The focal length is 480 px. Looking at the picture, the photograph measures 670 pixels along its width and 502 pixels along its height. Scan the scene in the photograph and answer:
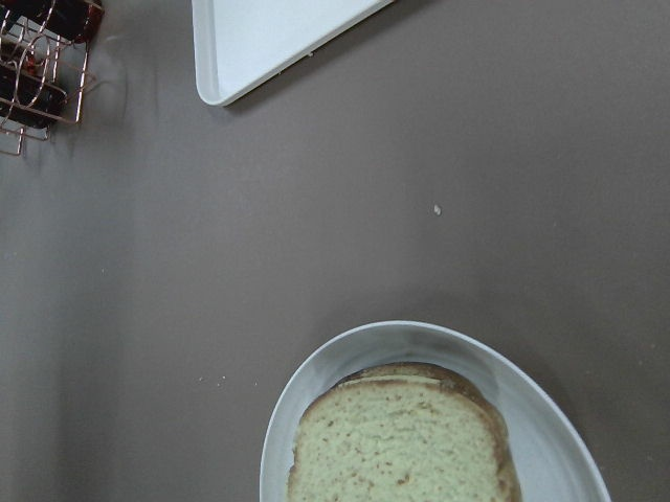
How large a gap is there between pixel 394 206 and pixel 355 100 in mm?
84

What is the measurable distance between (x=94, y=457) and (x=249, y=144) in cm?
34.9

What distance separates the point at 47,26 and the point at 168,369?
443 millimetres

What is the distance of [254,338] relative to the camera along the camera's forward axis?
36.5 centimetres

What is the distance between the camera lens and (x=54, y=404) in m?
0.54

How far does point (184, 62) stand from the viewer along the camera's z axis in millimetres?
466

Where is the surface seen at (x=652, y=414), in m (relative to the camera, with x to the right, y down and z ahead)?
(0.139, 0.073, 0.212)

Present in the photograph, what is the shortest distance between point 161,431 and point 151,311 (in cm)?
10.7

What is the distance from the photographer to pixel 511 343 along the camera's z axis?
25.2 centimetres

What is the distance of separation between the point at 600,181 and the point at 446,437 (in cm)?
14.3

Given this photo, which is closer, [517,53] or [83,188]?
[517,53]

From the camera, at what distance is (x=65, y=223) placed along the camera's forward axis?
0.58m

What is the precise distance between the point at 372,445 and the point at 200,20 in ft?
1.31

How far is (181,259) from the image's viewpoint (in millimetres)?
432

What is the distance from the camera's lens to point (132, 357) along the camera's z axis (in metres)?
0.46

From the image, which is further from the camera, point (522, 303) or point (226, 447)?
point (226, 447)

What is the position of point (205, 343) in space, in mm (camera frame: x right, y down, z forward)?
(-108, 78, 399)

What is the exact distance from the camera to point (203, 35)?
1.443ft

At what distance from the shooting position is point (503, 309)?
257 millimetres

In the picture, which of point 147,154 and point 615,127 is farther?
point 147,154

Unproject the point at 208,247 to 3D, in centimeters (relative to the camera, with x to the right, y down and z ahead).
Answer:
(-10.8, -0.2, 41.1)

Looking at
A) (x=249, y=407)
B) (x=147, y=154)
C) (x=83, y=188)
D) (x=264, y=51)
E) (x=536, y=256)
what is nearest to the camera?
(x=536, y=256)

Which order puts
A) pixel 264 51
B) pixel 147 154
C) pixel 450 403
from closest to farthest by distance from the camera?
pixel 450 403
pixel 264 51
pixel 147 154
